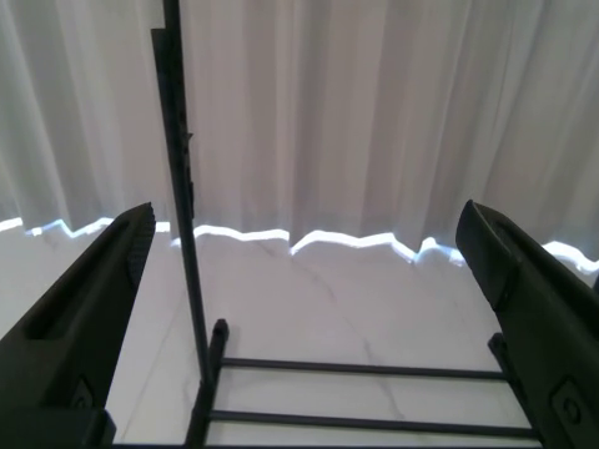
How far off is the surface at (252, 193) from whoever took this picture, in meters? ~1.351 meters.
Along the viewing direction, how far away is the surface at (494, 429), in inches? ~33.5 inches.
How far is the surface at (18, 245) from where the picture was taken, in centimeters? ~129.7 centimeters.
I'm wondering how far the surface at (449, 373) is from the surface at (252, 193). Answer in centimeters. ~78.1 centimeters.
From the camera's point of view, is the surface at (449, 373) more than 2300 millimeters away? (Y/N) N.
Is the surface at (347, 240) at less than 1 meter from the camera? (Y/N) N.
